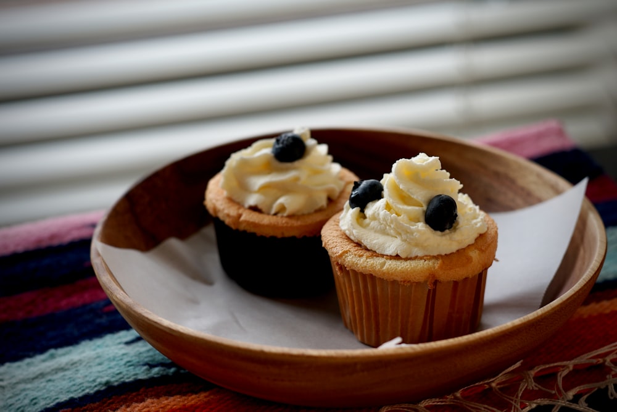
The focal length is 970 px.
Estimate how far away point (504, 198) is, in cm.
50.1
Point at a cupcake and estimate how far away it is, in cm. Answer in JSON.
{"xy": [410, 255], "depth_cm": 40.8}
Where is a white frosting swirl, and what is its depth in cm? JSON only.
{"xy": [410, 210], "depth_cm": 41.4}
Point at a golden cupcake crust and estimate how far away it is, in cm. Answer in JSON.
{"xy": [411, 265], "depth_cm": 40.6}
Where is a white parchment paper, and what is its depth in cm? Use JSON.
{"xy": [318, 320], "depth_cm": 45.4}
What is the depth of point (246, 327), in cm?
44.5
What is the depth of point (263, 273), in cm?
47.1
